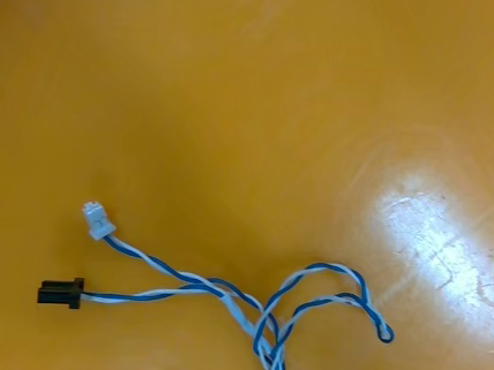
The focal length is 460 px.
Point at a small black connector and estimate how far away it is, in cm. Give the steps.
Position in the image: (49, 291)
Opposite edges: (38, 293), (82, 293)
Size in pixels = 82 - 38 = 44 px
True size ≈ 1.1 cm
Distance from the camera = focal length * true size / size in pixels = 460 * 1.1 / 44 = 11.5 cm
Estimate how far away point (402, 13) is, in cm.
11.8
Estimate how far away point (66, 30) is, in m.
0.110
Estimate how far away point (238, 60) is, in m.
0.116
